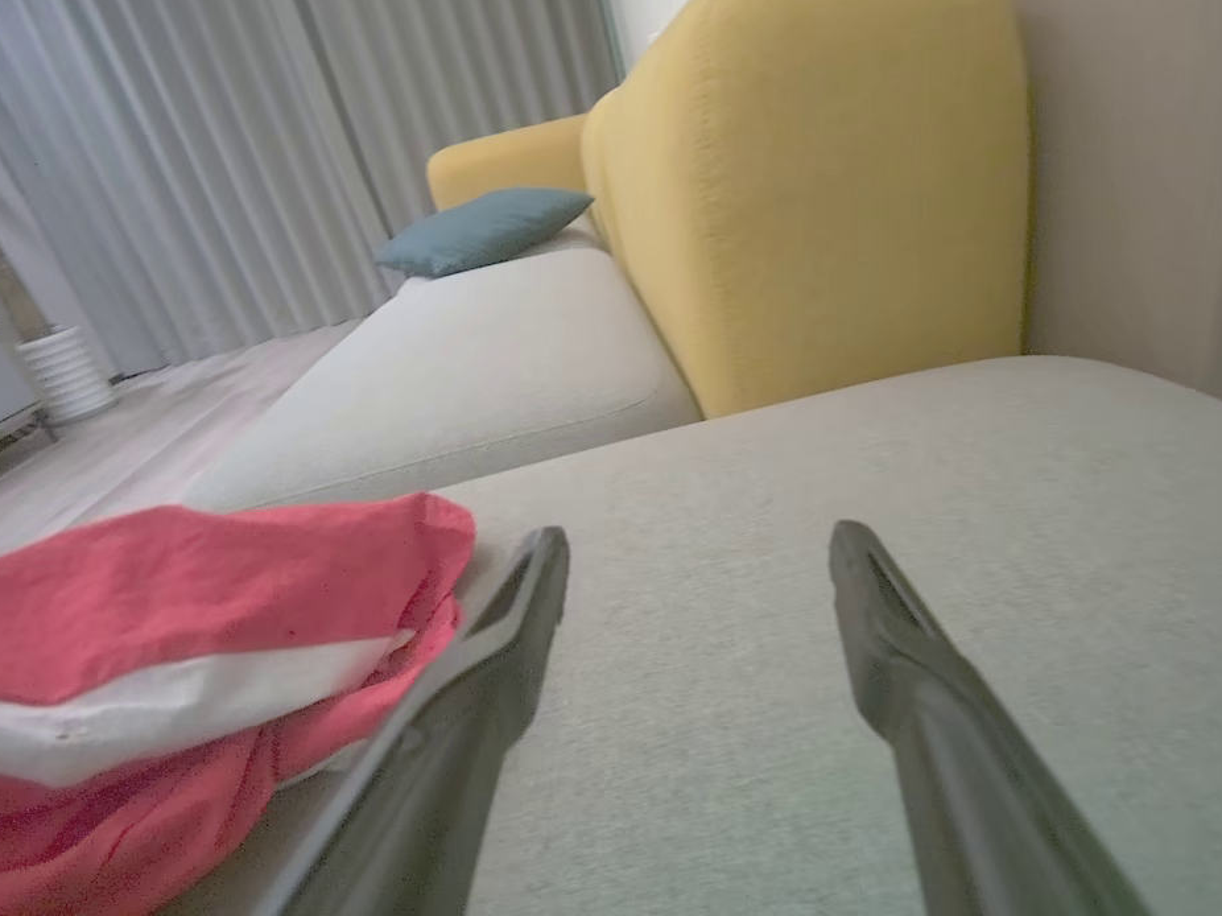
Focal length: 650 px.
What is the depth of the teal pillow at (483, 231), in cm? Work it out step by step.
Physical size ≈ 53.6 cm
Endpoints: (392, 267), (582, 193)
Size in pixels = sqrt((582 - 392)^2 + (267 - 193)^2) = 204 px
Distance = focal length * physical size / size in pixels = 650 * 53.6 / 204 = 170.8 cm
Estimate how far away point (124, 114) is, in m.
2.964
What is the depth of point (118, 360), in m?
3.431
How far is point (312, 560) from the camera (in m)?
0.251
